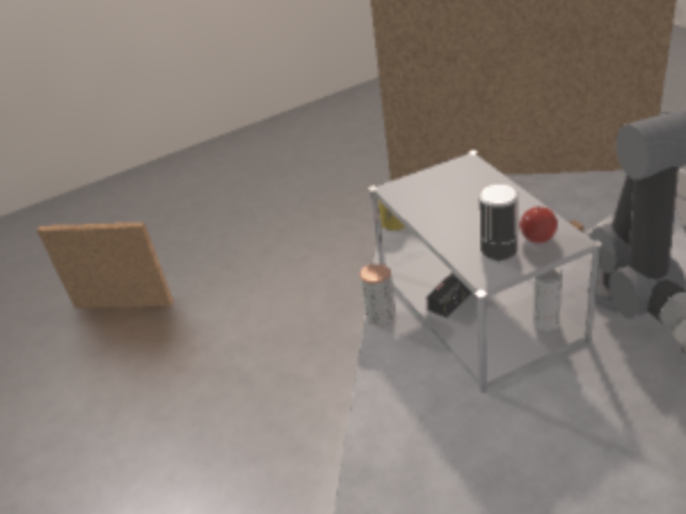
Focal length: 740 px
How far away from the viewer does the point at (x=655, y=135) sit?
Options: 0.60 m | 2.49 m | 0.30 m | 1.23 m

1.23 m

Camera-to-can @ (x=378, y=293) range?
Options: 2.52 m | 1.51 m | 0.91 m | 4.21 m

1.51 m

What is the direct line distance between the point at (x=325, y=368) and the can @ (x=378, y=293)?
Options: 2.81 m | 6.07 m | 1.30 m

1.30 m

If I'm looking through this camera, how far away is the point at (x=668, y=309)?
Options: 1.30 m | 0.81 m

1.30 m

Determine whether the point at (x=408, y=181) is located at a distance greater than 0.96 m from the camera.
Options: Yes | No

Yes

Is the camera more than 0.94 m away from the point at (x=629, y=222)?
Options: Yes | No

Yes

